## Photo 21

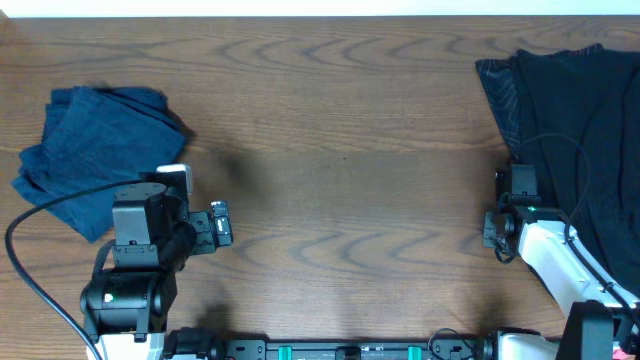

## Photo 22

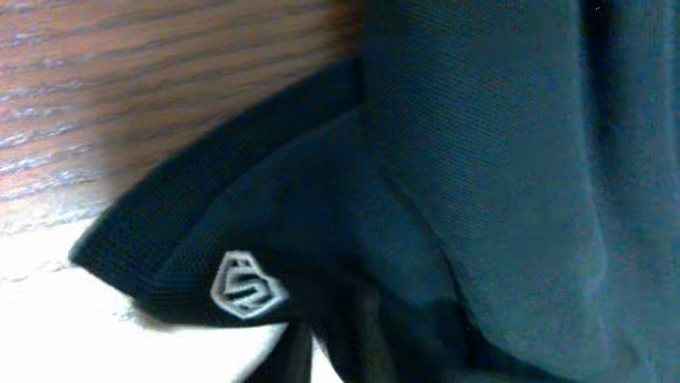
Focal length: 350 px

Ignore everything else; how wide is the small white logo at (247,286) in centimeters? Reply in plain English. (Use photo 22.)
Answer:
The span of the small white logo at (247,286) from edge to edge is 1.9 cm.
